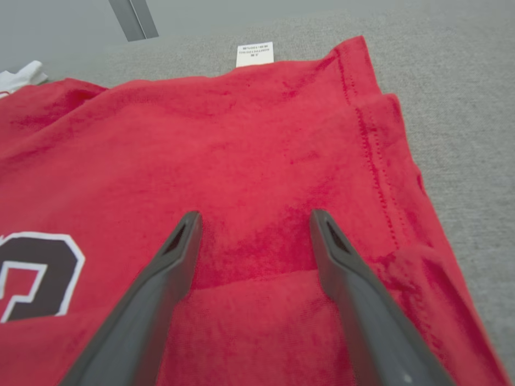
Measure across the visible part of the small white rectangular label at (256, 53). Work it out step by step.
True size ≈ 2.6 cm
Opposite edges: (236, 56), (273, 52)
Size in pixels = √((273 − 236)² + (56 − 52)²) = 37 px
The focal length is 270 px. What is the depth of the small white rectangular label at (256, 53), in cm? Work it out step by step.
Depth = focal length × true size / size in pixels = 270 × 2.6 / 37 = 19.0 cm
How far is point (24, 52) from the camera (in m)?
0.632
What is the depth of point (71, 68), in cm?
25.7
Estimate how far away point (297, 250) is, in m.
0.106
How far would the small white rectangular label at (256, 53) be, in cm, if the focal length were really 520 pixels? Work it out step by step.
Depth = focal length × true size / size in pixels = 520 × 2.6 / 37 = 36.5 cm
